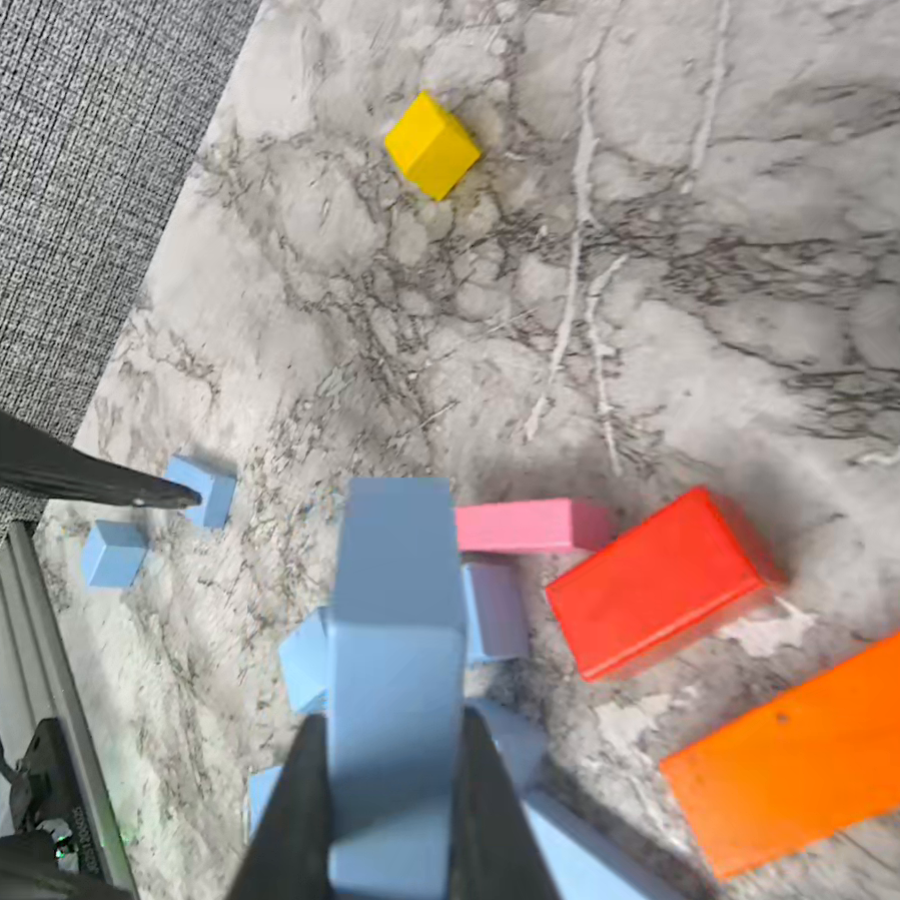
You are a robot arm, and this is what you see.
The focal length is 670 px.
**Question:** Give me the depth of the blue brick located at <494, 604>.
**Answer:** Approx. 25 cm

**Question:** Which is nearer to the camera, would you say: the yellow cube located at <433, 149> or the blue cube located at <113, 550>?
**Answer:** The yellow cube

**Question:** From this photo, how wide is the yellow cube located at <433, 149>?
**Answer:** Approx. 4 cm

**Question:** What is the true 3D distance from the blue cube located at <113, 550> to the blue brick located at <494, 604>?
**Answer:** Approx. 31 cm

